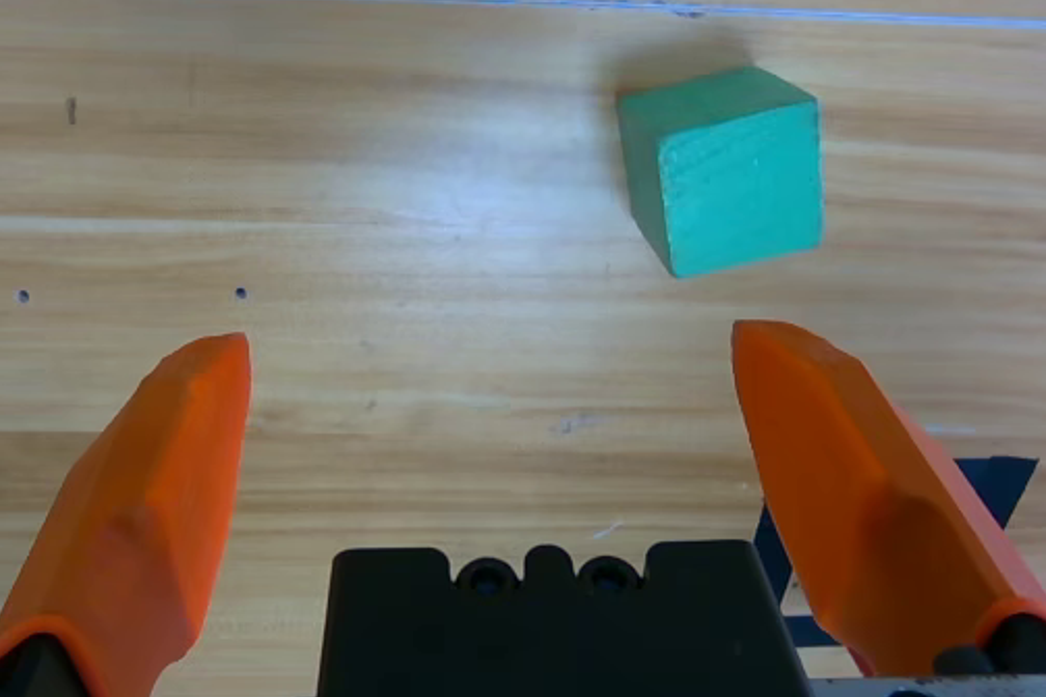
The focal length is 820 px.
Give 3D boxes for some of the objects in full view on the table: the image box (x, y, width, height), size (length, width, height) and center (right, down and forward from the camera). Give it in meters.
1. green cube: [618, 68, 206, 210]; [0.043, 0.041, 0.041]; [0.050, -0.050, 0.226] m

